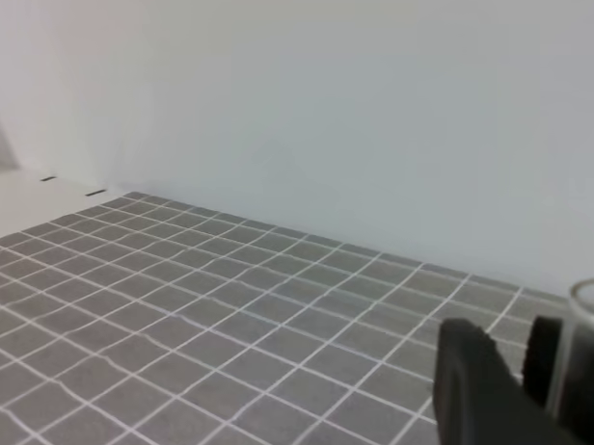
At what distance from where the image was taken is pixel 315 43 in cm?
58.6

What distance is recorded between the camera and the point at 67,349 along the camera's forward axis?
0.46 meters

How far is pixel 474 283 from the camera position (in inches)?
21.51

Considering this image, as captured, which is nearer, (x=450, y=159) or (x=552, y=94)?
(x=552, y=94)

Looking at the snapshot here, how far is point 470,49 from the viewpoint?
1.634 feet

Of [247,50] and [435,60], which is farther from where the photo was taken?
[247,50]

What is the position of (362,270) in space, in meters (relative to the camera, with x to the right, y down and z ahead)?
(0.064, 0.047, 0.579)

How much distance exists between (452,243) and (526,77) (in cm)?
16.5

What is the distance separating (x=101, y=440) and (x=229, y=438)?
0.08 m

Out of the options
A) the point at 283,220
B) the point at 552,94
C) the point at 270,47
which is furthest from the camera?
the point at 283,220

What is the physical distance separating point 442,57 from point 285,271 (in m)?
0.24

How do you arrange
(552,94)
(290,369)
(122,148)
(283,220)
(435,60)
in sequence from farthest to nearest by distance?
(122,148) > (283,220) > (435,60) > (552,94) > (290,369)

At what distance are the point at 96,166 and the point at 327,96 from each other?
0.45 meters

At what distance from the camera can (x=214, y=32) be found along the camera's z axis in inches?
26.02

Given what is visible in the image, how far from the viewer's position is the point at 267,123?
0.66 m

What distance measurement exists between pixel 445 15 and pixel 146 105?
1.398 ft

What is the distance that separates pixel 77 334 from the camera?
479mm

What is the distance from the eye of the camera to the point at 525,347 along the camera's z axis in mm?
446

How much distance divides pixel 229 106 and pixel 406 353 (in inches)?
14.79

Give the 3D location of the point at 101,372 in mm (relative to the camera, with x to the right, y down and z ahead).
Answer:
(-144, 111, 428)

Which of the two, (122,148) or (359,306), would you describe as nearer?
(359,306)

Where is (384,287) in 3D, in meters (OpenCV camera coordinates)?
(0.081, 0.060, 0.542)

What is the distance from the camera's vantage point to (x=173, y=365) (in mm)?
433
